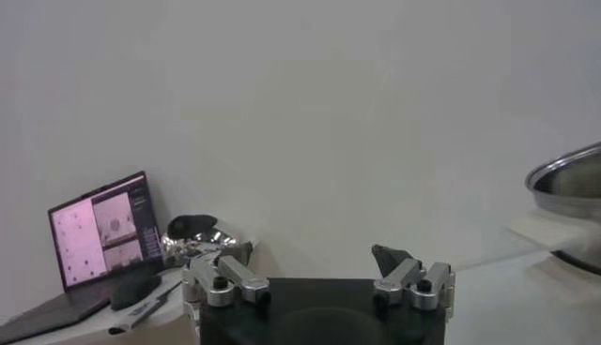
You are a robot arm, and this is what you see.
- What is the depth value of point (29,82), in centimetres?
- 93.4 centimetres.
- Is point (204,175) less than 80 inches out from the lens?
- Yes.
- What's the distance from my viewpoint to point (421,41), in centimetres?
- 64.2 centimetres.
